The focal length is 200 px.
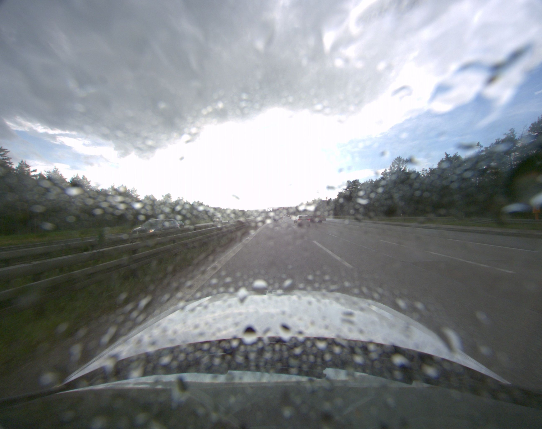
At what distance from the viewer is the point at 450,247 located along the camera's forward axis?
8071mm

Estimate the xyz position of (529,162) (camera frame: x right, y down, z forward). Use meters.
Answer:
(32.21, -6.36, 25.61)

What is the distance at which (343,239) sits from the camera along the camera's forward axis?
11.2m

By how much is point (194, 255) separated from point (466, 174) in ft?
141

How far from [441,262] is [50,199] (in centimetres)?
6200

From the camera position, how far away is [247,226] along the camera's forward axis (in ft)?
73.1

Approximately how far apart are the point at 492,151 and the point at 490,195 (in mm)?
6768

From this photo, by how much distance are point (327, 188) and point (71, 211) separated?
60626mm

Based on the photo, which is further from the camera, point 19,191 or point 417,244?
point 19,191

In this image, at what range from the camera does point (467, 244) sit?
878 centimetres

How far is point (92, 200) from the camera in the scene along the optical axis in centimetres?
5059

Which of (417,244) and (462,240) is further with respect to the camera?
(462,240)

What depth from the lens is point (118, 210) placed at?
218 feet

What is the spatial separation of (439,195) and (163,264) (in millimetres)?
60258

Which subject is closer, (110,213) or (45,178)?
(45,178)

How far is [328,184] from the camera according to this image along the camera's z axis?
117ft

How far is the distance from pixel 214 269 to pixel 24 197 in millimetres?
61492

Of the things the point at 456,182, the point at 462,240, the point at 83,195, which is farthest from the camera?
the point at 83,195

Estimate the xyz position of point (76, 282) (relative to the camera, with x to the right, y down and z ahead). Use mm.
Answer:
(-3086, 1065, 3149)

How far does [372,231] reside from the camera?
1561cm

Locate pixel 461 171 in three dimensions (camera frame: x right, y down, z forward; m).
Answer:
(32.05, -7.02, 34.87)

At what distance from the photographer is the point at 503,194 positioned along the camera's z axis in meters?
37.3

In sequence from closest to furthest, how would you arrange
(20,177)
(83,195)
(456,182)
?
(456,182) < (20,177) < (83,195)
